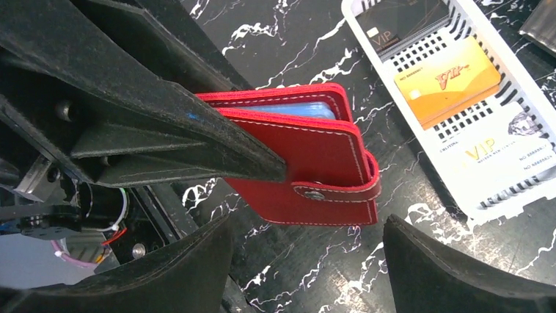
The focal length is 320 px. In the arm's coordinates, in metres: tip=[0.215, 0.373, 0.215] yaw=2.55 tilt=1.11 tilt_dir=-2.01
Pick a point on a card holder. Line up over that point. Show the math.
Card holder: pixel (308, 173)
Going straight down, the gripper lands at: (323, 224)
Error right in the picture ~ 0.006 m (measured in the arm's xy plane; from this camera angle, the point appears left of the landing spot)
Error up in the picture ~ 0.018 m
Picture right, in the arm's axes = (cos(yaw), sin(yaw)) = (cos(2.55), sin(2.55)) = (-0.830, 0.558)
Picture up, in the arm's axes = (-sin(yaw), cos(yaw)) = (-0.558, -0.830)
Move = error right * picture right + error up * picture up = 0.006 * (-0.830, 0.558) + 0.018 * (-0.558, -0.830) = (-0.015, -0.012) m
Goal = tip + move = (0.215, 0.373) + (-0.015, -0.012) = (0.200, 0.361) m
Distance to move = sqrt((-0.015)**2 + (-0.012)**2) = 0.019 m
Lined up before the move (within 0.02 m)? 0.019 < 0.02, so yes
